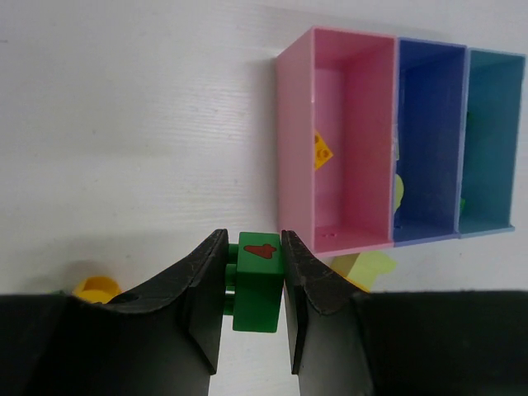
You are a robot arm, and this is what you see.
Suppose you stand behind the camera facing the same way. Which shoulder, left or right, is the blue bin located at (496,73) closer to?
Answer:
right
To push the blue bin located at (496,73) off the nearer of the photo's left and right edges, which side of it do I poke, left or right?
Answer:
left
